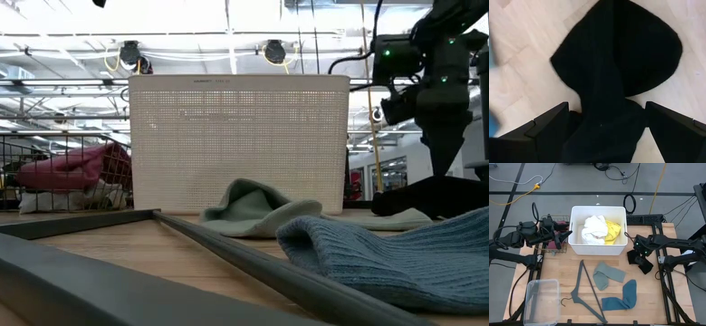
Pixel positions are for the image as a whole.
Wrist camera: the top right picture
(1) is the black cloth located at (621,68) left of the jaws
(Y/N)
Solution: N
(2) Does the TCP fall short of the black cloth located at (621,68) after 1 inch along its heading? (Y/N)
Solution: Y
